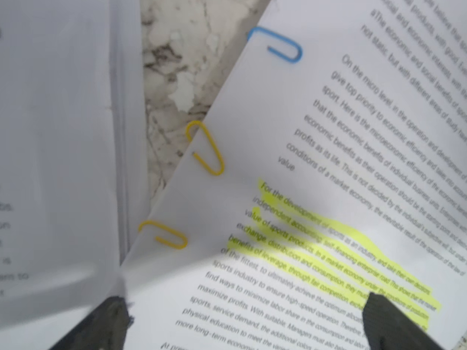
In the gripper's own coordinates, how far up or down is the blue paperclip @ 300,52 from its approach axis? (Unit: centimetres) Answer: 8 up
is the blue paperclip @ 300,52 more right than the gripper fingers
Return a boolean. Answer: True
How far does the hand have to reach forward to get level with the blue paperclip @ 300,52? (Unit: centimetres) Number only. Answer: 4
